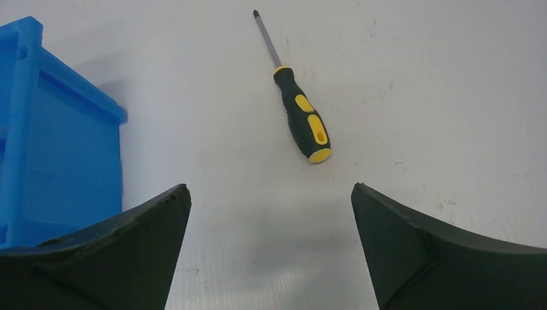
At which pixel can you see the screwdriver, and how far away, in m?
(291, 93), 0.252 m

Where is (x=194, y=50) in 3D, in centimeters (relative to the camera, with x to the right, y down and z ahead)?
(-9.2, -12.4, 32.0)

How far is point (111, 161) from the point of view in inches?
10.82

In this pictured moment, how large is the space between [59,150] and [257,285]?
19.0cm

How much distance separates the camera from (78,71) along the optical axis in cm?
34.3

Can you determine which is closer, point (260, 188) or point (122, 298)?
point (122, 298)

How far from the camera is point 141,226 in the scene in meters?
0.096

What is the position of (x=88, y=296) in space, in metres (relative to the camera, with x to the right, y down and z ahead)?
(-0.047, 0.035, 0.069)

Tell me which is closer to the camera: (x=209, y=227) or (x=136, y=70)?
(x=209, y=227)

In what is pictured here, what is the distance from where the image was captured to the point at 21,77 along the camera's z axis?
20.1cm

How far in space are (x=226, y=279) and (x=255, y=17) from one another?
276 mm

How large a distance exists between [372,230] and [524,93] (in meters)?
0.227

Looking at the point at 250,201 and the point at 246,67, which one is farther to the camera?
the point at 246,67

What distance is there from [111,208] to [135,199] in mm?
31

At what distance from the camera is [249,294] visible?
228 mm

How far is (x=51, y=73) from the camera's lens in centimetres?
22.4

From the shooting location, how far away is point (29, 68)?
205 mm

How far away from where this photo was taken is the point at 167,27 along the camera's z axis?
34.0 cm
